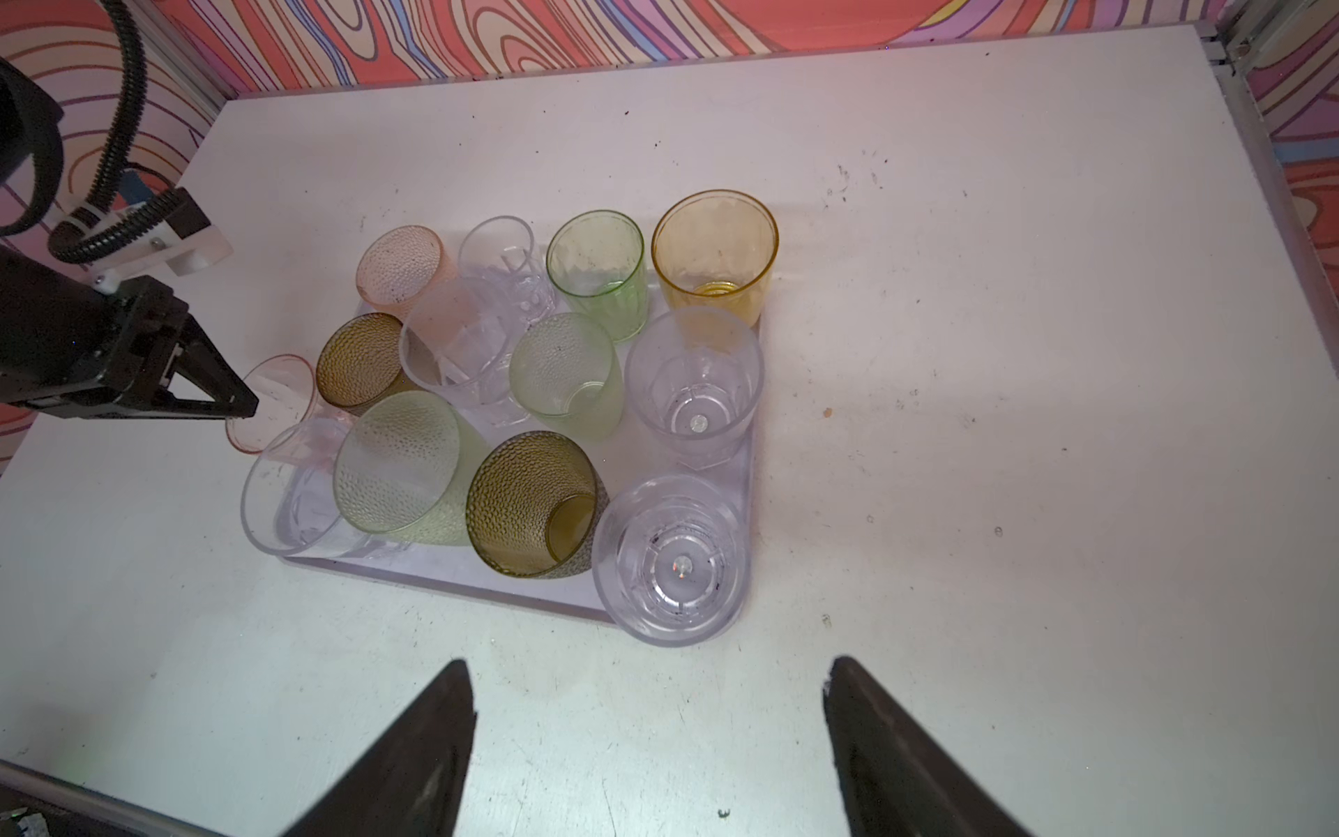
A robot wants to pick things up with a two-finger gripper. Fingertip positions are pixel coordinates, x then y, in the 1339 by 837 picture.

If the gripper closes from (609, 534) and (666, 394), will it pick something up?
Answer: No

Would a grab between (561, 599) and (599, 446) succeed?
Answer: Yes

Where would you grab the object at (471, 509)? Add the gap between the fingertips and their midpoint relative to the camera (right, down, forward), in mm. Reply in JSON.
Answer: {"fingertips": [[575, 601], [617, 454]], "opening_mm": 83, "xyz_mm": [-27, 60, 278]}

